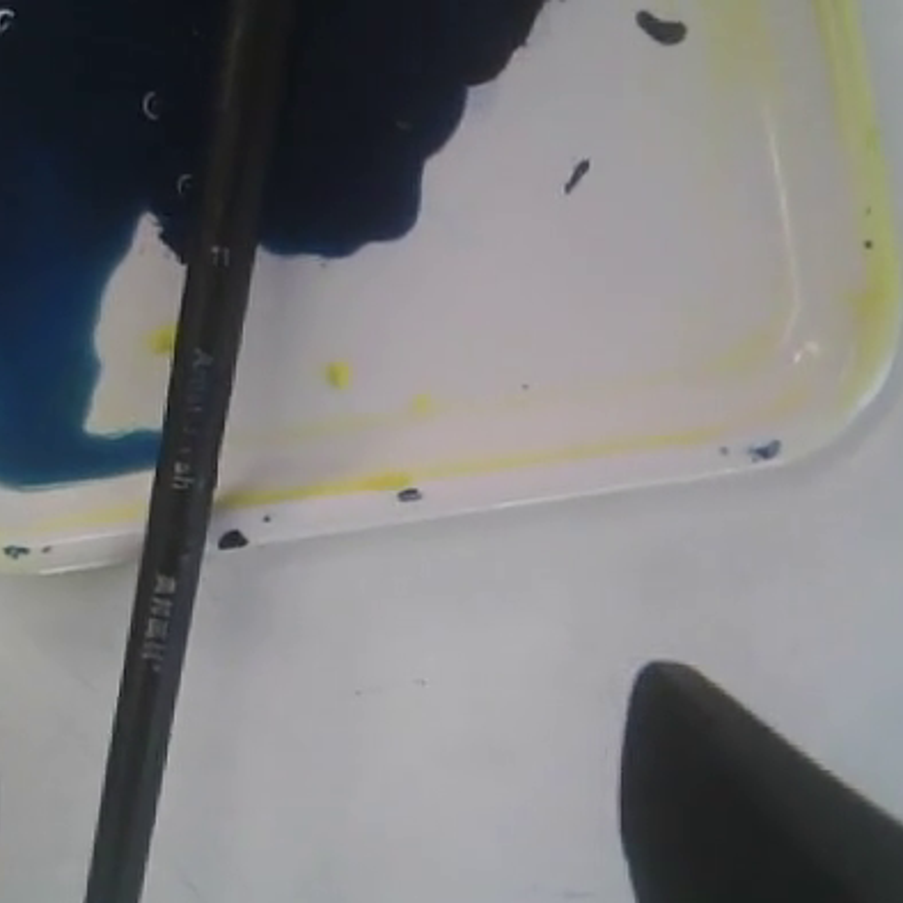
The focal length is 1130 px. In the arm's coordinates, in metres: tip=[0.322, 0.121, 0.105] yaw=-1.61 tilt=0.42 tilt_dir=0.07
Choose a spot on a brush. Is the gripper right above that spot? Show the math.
Brush: at (161, 574)
Spot straight below the gripper: (321, 693)
Offset right in the picture: about -0.031 m
Offset up in the picture: about 0.023 m
Picture right, in the arm's axes = (cos(yaw), sin(yaw)) = (cos(-1.61), sin(-1.61)) = (-0.039, -0.999)
Picture up, in the arm's axes = (-sin(yaw), cos(yaw)) = (0.999, -0.039)
Move = offset right * picture right + offset up * picture up = -0.031 * (-0.039, -0.999) + 0.023 * (0.999, -0.039) = (0.024, 0.030) m
Goal = tip + move = (0.322, 0.121) + (0.024, 0.030) = (0.346, 0.151) m
Distance to move = sqrt(0.024^2 + 0.030^2) = 0.038 m
Lined up (within 0.02 m)? 0.038 >= 0.02, so no
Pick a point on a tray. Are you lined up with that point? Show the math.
Tray: at (493, 448)
Spot straight below the gripper: (321, 693)
Offset right in the picture: about 0.034 m
Offset up in the picture: about 0.049 m
Picture right, in the arm's axes = (cos(yaw), sin(yaw)) = (cos(-1.61), sin(-1.61)) = (-0.039, -0.999)
Picture up, in the arm's axes = (-sin(yaw), cos(yaw)) = (0.999, -0.039)
Move = offset right * picture right + offset up * picture up = 0.034 * (-0.039, -0.999) + 0.049 * (0.999, -0.039) = (0.048, -0.036) m
Goal = tip + move = (0.322, 0.121) + (0.048, -0.036) = (0.370, 0.085) m
Distance to move = sqrt(0.048^2 + (-0.036)^2) = 0.060 m
Lined up (within 0.02 m)? 0.060 >= 0.02, so no
